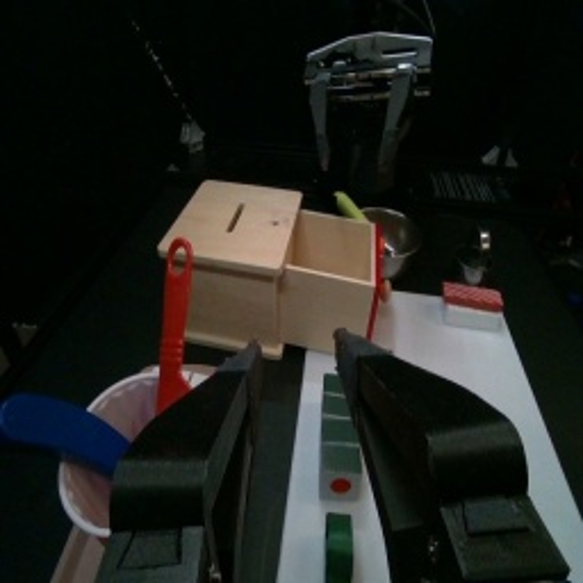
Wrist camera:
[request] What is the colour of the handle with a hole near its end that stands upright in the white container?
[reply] Red
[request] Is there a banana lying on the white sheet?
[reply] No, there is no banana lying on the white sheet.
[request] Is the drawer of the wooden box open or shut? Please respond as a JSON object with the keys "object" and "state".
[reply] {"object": "drawer of the wooden box", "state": "open"}
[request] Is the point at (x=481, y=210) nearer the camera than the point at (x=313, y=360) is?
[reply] no
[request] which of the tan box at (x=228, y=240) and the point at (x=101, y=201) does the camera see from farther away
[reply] the point at (x=101, y=201)
